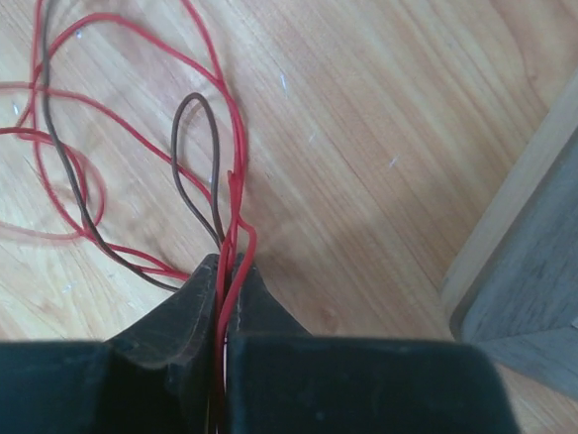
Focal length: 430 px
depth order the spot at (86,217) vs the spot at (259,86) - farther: The spot at (86,217).
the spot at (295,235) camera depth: 14.5 centimetres.
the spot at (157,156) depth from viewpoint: 14.6 centimetres.
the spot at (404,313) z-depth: 14.6 centimetres.
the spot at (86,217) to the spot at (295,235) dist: 8.1 centimetres.
